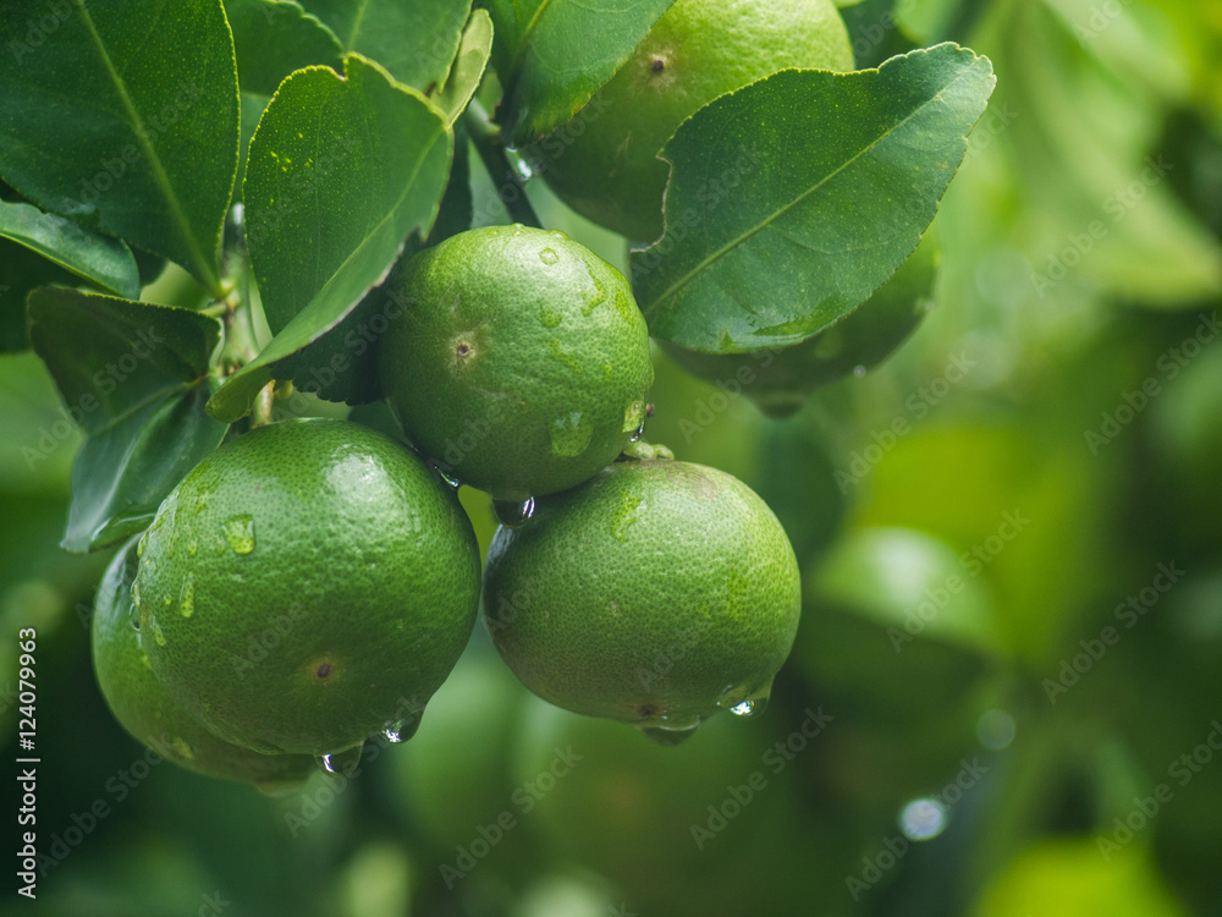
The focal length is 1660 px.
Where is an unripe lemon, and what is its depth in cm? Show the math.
Position in the image: (307, 588)
Endpoints: (155, 674), (456, 503)
Apparent span = sqrt((456 - 155)^2 + (674 - 503)^2) = 346 px
Actual span ≈ 4.6 cm
Distance from the camera = focal length * actual span / apparent span = 1660 * 4.6 / 346 = 22.1 cm
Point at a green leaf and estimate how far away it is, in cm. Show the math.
Position in the image: (331, 212)
Endpoints: (231, 419), (380, 67)
Apparent span = sqrt((380 - 231)^2 + (419 - 67)^2) = 382 px
Actual span ≈ 4.9 cm
Distance from the camera = focal length * actual span / apparent span = 1660 * 4.9 / 382 = 21.3 cm
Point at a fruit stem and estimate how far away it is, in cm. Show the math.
Position in the image: (500, 165)
Endpoints: (469, 104), (535, 228)
Apparent span = sqrt((535 - 469)^2 + (228 - 104)^2) = 140 px
Actual span ≈ 2.2 cm
Distance from the camera = focal length * actual span / apparent span = 1660 * 2.2 / 140 = 26.1 cm
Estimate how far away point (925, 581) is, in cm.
35.4
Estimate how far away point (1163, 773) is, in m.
0.383
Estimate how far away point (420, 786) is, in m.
0.370
